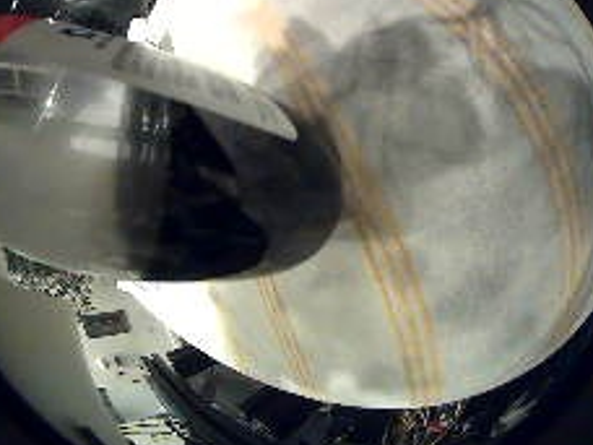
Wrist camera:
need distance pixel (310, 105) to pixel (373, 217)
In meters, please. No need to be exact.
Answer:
0.05m
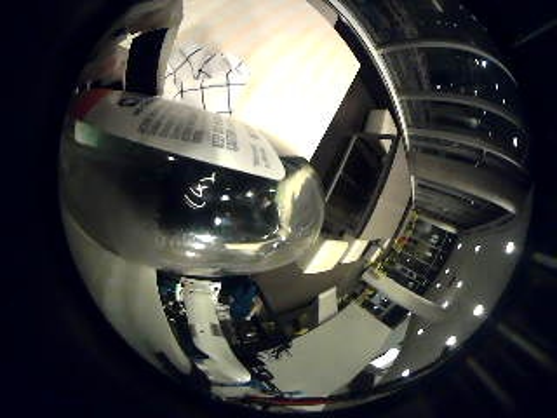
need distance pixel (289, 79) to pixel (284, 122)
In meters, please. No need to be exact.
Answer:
0.13m
